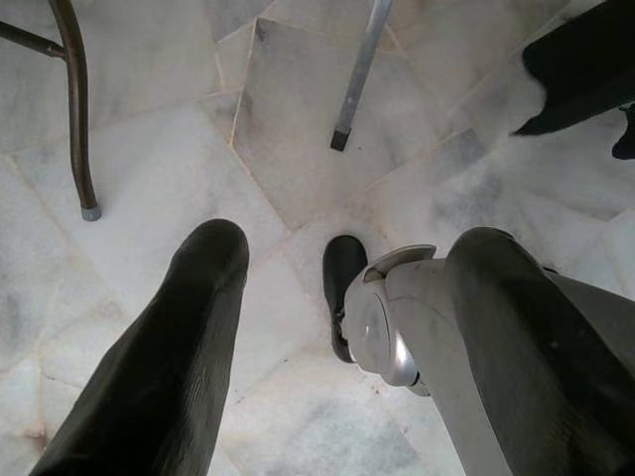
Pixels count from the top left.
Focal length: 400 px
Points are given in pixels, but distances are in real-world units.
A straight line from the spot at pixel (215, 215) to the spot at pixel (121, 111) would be 205 mm long.
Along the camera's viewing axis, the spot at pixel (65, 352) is 583 mm out.
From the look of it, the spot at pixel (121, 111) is 578 mm from the camera.
